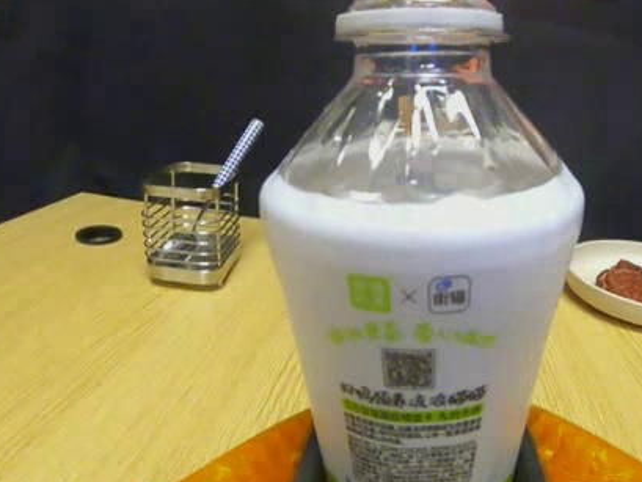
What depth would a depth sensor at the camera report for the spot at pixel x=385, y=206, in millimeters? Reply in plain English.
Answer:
It's about 74 mm away.
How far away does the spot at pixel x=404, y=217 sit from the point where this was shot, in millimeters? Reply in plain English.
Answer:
It's roughly 73 mm from the lens.
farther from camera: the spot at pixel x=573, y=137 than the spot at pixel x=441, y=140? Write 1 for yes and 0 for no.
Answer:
1
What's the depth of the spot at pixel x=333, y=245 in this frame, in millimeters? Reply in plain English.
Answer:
Roughly 77 mm from the viewpoint.
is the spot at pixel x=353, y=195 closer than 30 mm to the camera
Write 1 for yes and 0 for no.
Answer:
0
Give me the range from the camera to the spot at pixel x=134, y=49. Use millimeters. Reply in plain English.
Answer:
I'd say 654 mm.
